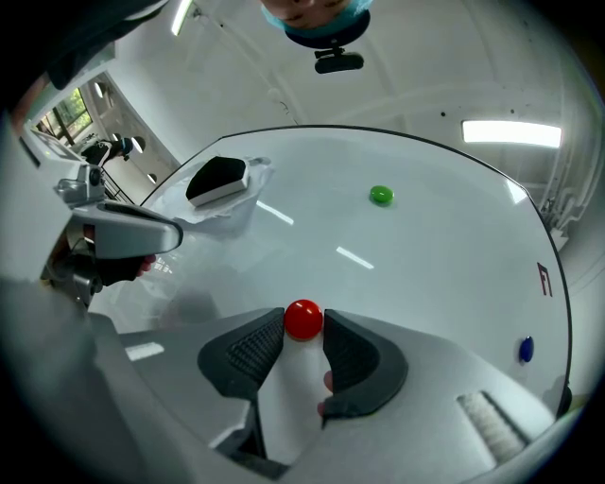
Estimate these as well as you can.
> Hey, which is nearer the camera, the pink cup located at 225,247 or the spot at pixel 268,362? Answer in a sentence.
There isn't a pink cup in this view.
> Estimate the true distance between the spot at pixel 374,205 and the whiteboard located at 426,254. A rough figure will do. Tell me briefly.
Estimated: 0.08 m.
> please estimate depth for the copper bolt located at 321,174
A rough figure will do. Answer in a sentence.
There isn't a copper bolt in this view.
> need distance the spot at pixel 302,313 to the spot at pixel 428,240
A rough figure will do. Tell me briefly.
Approximately 0.15 m.
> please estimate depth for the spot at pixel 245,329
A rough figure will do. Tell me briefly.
About 0.06 m from the camera.
